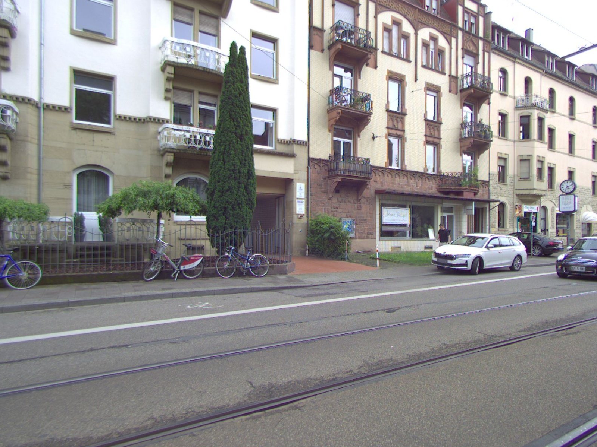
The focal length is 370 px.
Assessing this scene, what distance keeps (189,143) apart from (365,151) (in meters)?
10.8

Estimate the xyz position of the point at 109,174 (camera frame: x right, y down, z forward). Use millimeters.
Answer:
(-7751, -1929, 15381)

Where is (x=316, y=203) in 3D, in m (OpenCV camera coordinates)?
(1.01, -1.06, 20.20)

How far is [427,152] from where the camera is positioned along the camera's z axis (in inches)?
982

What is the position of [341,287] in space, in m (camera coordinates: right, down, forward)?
(1.14, 1.61, 9.64)

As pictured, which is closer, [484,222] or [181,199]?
[181,199]

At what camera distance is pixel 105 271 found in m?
9.63

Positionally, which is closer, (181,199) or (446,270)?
(181,199)

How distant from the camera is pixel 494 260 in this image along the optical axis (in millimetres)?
14175

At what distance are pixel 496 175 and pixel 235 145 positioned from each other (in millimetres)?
25208

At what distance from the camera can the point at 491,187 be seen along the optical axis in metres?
28.3

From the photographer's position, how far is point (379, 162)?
22.5 m

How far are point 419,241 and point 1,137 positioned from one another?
21.7 meters

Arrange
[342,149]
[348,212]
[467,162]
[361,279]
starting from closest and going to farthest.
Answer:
[361,279]
[348,212]
[342,149]
[467,162]

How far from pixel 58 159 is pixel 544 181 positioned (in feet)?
118

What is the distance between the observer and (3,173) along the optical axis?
42.7 feet

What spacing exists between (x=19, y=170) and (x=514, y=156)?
32.2 metres

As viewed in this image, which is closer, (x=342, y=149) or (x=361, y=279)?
(x=361, y=279)

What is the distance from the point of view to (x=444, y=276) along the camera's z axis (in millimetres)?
11953

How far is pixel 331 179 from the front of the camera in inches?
787

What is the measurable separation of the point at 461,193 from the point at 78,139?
22447 mm

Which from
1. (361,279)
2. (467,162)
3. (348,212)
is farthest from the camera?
(467,162)

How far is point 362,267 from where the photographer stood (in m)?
13.8
